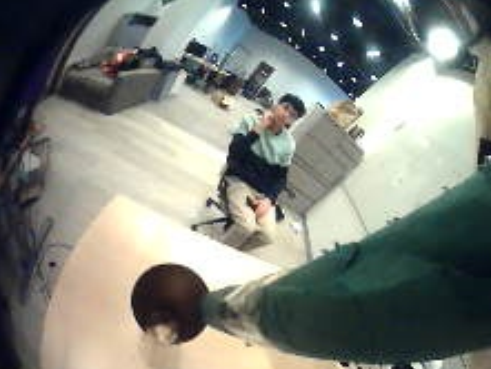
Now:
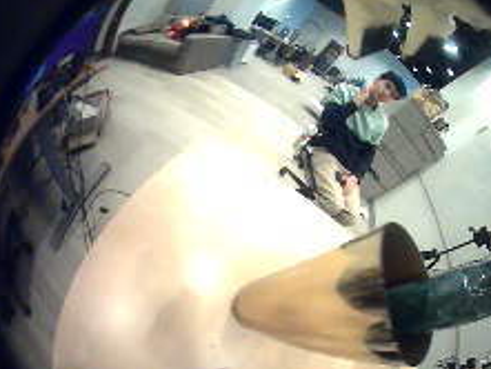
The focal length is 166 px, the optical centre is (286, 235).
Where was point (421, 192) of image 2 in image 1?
[344, 197]
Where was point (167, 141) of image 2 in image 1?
[100, 188]
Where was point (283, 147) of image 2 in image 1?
[209, 178]
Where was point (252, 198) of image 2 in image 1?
[151, 244]
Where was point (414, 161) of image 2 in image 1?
[335, 170]
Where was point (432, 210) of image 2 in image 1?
[356, 211]
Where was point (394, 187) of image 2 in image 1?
[321, 198]
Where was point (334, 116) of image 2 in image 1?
[240, 146]
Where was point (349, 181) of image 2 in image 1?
[262, 203]
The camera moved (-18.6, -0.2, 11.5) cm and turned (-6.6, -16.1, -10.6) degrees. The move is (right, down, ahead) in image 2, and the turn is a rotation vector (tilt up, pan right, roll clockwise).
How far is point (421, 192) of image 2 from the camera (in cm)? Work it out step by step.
Match in image 1: (344, 197)
Lens distortion: too large to triangulate
Estimated depth ≈ 157.4 cm
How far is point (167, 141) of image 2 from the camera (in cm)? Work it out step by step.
Match in image 1: (100, 188)
Lens distortion: too large to triangulate
Estimated depth ≈ 95.8 cm
